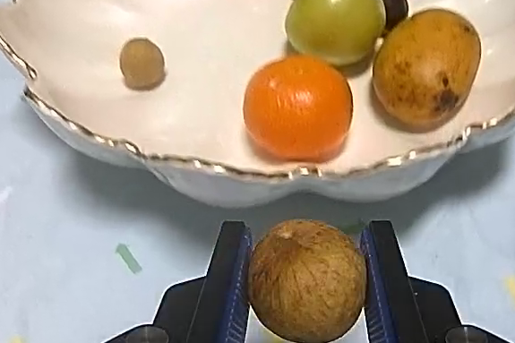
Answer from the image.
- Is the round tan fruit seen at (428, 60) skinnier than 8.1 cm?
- Yes.
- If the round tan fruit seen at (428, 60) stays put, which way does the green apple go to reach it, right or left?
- Right.
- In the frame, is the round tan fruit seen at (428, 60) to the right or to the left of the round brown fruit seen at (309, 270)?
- Right.
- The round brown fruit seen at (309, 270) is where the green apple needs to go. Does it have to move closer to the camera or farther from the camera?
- Closer.
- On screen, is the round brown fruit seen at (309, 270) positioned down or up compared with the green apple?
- Down.
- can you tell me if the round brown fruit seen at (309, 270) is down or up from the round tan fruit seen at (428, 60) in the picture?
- Down.
